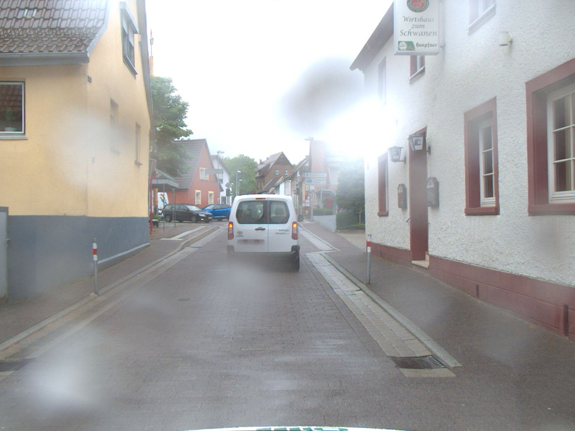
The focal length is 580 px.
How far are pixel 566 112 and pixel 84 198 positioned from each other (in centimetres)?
930

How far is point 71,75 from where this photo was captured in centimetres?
1223

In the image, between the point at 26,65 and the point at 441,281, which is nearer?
the point at 441,281

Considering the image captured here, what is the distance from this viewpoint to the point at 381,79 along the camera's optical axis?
16.5 metres

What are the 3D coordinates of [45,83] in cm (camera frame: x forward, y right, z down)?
(1217, -514, -267)

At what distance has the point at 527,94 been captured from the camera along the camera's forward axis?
751 centimetres

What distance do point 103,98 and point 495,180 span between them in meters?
8.96

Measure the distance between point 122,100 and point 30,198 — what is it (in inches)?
168

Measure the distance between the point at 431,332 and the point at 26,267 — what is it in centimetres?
668

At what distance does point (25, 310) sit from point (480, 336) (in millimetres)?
6581

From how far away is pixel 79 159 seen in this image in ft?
40.2

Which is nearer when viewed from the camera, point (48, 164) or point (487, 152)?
point (487, 152)

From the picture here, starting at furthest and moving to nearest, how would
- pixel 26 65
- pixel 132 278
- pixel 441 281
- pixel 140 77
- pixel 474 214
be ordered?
pixel 140 77 > pixel 132 278 > pixel 26 65 > pixel 441 281 > pixel 474 214

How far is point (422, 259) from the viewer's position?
13.0 m

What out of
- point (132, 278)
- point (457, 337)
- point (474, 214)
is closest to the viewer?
point (457, 337)

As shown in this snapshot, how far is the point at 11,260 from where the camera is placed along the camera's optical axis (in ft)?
31.5

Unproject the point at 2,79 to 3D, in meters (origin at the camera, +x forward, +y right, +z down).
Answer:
(12.22, -6.09, -2.76)

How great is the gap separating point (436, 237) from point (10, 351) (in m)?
7.80

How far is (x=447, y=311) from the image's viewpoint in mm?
8302

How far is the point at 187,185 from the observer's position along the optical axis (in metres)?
57.9

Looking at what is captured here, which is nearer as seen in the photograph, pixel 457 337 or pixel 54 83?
pixel 457 337

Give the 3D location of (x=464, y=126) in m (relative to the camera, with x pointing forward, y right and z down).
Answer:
(9.69, 2.94, -1.40)

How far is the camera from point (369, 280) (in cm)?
1136
